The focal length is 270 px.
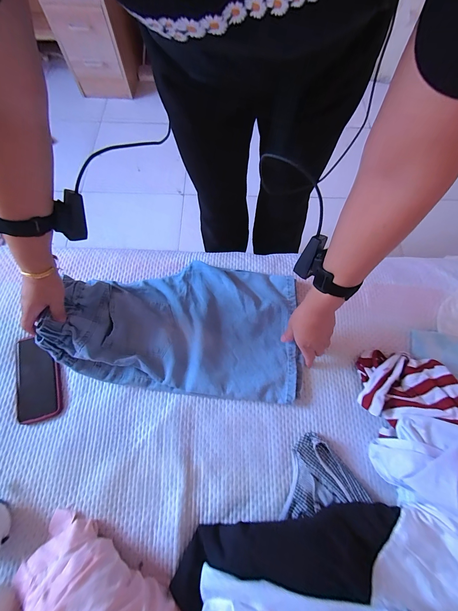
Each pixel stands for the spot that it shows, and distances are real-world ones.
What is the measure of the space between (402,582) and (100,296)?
68.4 centimetres

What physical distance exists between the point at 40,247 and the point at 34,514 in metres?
0.46

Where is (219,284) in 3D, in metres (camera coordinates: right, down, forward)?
(-0.022, -0.047, 0.601)

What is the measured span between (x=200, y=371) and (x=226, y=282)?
19.9cm

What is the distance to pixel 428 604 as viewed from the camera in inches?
15.05

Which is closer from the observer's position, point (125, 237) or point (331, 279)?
point (331, 279)

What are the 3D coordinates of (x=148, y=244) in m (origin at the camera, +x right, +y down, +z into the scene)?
(-0.450, -0.340, 1.496)

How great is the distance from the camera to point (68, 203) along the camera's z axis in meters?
0.40

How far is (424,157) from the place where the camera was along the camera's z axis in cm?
23.8

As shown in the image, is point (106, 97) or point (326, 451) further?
point (106, 97)

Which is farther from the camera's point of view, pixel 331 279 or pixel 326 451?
pixel 326 451

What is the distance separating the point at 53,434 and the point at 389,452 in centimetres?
62.3

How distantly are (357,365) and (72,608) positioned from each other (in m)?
0.59

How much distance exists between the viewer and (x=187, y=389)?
52.6cm

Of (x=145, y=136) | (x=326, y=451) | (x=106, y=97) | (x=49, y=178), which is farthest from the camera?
(x=145, y=136)

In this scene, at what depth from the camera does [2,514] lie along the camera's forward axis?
0.44 meters

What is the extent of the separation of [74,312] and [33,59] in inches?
14.85

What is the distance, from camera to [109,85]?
1.53 m

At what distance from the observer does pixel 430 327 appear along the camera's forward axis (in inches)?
23.94

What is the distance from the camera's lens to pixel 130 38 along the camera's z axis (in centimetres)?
150.2

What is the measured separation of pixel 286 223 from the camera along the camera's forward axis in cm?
87.6

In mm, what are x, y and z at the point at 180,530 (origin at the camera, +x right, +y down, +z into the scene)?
(-81, 380, 453)

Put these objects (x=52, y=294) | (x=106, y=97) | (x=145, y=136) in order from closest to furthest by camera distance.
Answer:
1. (x=52, y=294)
2. (x=106, y=97)
3. (x=145, y=136)
